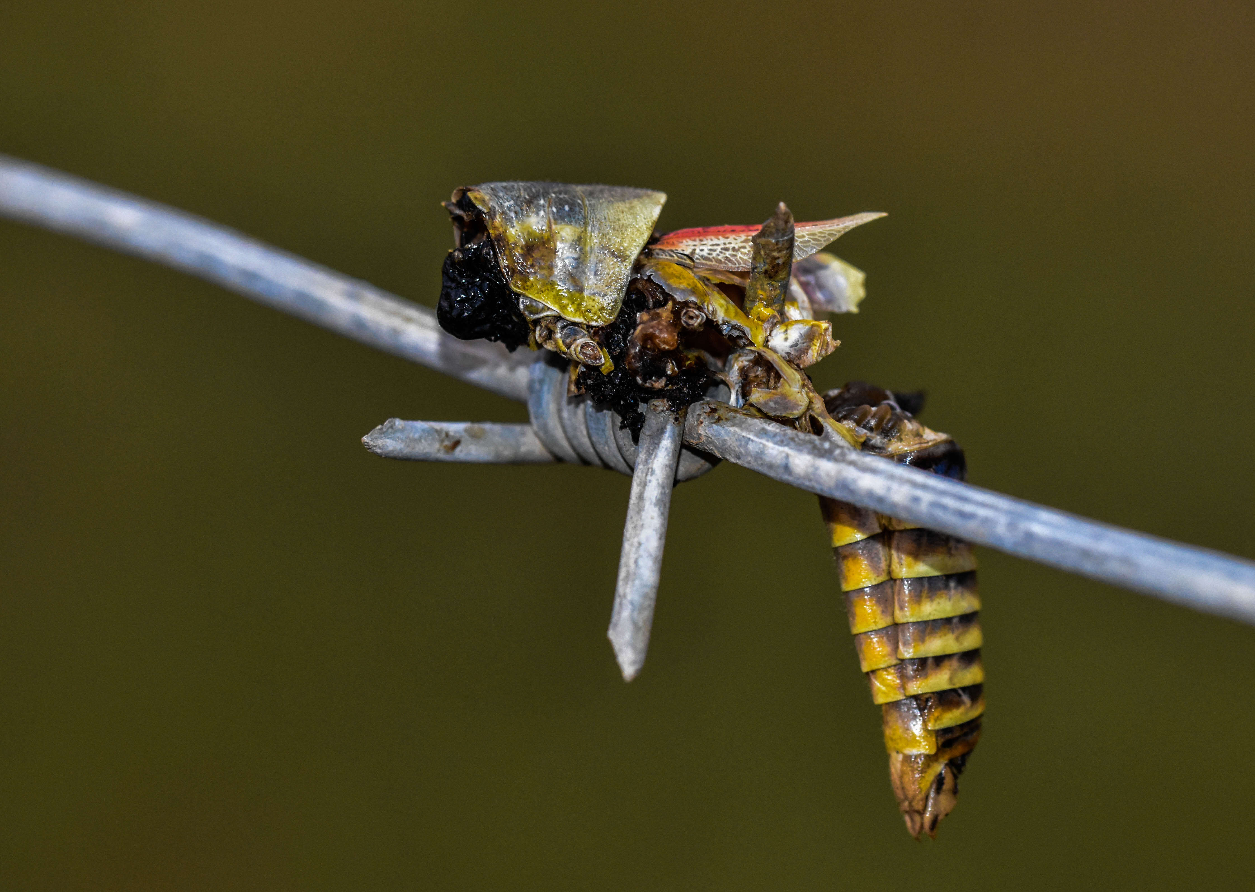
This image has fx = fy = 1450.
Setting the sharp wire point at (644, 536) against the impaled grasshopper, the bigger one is the impaled grasshopper.
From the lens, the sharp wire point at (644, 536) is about 6 cm away.
